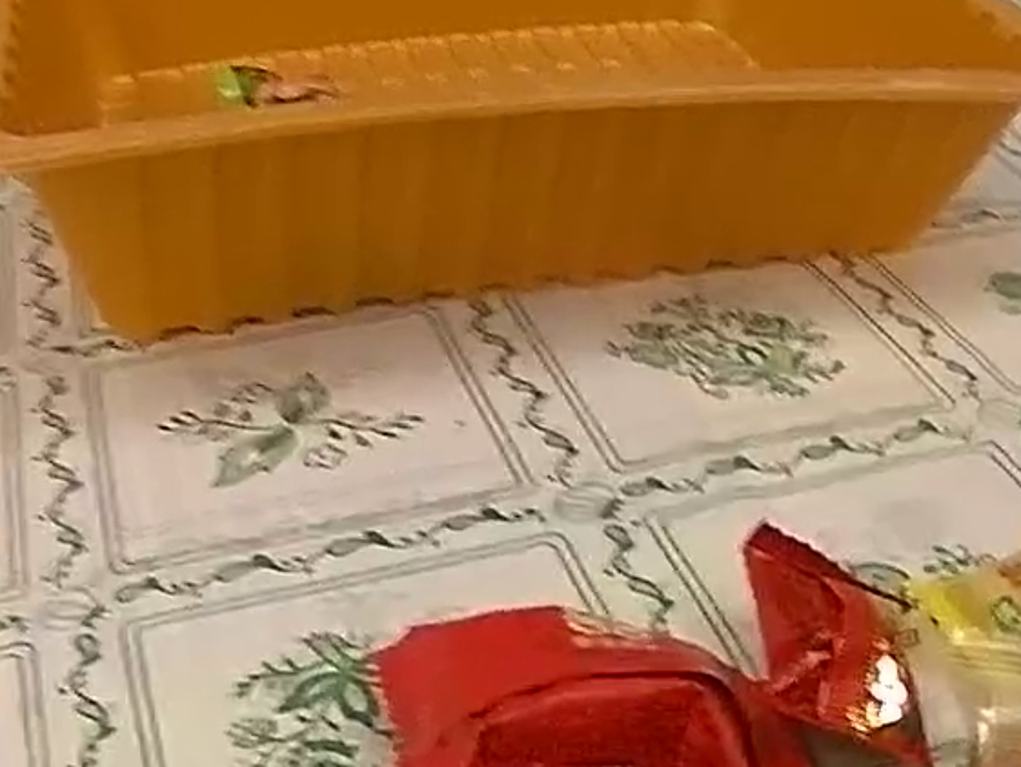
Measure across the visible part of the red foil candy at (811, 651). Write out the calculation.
True size ≈ 2.3 cm
Edge pixels: (762, 659), (900, 637)
Size in the image = sqrt((900 - 762)^2 + (659 - 637)^2) = 140 px
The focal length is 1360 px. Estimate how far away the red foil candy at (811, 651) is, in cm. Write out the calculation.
Depth = focal length * true size / size in the image = 1360 * 2.3 / 140 = 22.3 cm
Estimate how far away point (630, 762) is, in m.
0.198
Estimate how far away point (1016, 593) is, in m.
0.240
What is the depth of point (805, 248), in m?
0.346
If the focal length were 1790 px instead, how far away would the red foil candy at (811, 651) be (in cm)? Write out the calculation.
Depth = focal length * true size / size in the image = 1790 * 2.3 / 140 = 29.4 cm
